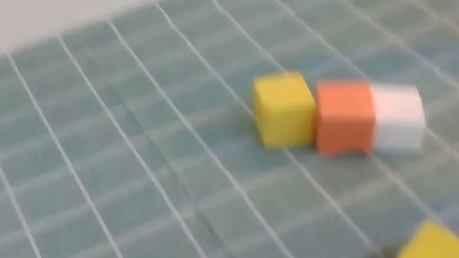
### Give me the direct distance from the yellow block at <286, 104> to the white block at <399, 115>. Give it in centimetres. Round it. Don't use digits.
eight centimetres

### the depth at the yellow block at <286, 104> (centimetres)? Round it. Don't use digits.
fifty-two centimetres

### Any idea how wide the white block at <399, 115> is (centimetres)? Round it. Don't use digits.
three centimetres

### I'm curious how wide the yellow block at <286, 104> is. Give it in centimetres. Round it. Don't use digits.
four centimetres

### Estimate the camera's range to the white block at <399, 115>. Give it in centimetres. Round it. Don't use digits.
fifty-one centimetres

